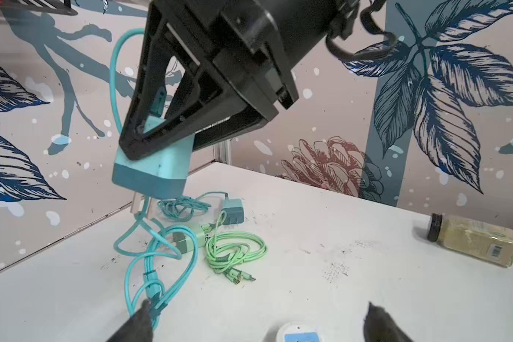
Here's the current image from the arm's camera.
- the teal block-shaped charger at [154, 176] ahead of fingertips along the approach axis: 7.1cm
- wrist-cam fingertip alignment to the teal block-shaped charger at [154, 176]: left: 5.8cm; up: 2.1cm
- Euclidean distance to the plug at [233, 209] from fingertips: 37.8cm
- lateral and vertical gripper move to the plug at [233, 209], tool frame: left: 3.6cm; down: 17.6cm
